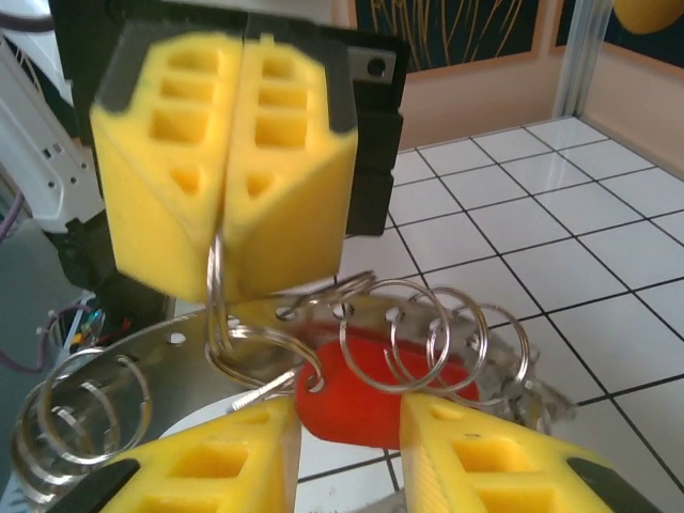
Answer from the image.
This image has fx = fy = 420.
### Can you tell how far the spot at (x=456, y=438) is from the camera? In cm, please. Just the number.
7.0

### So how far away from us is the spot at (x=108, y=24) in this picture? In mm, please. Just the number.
110

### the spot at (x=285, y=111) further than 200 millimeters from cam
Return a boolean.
false

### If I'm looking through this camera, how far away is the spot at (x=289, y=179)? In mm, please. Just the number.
73

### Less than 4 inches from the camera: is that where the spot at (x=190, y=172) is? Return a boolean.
true

